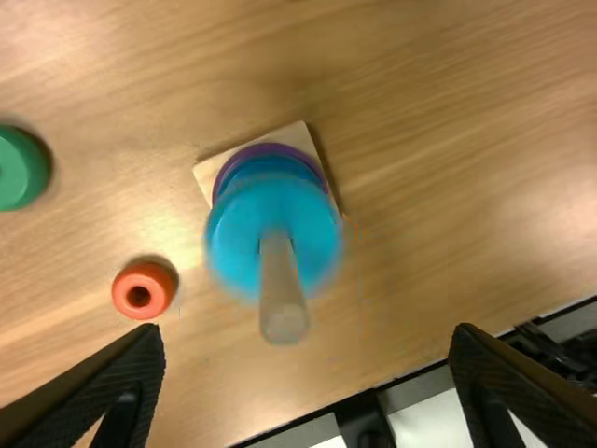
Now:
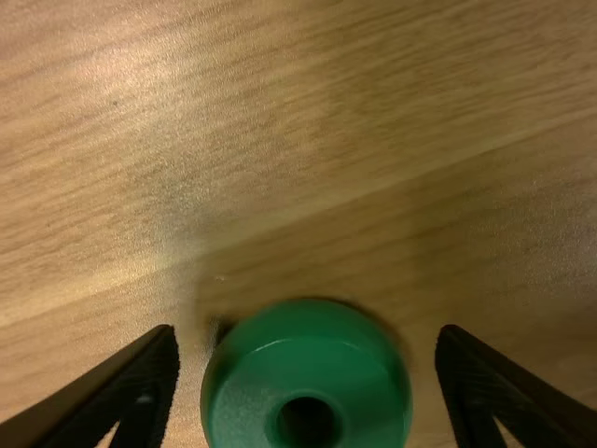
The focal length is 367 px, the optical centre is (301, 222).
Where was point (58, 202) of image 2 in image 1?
out of view
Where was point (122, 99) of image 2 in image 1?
out of view
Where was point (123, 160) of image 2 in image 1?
out of view
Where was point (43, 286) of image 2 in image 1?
out of view
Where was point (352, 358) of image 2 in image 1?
out of view
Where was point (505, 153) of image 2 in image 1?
[62, 59]
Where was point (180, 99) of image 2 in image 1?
out of view
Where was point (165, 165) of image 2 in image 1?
out of view
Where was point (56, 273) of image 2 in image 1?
out of view
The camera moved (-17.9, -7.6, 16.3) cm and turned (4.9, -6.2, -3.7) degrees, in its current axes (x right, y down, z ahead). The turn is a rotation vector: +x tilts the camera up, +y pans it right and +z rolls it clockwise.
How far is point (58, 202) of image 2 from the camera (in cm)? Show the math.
In image 1: out of view, so can't triangulate
Estimated depth ≈ 10.1 cm
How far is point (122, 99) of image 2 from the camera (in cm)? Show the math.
In image 1: out of view, so can't triangulate
Estimated depth ≈ 9.6 cm
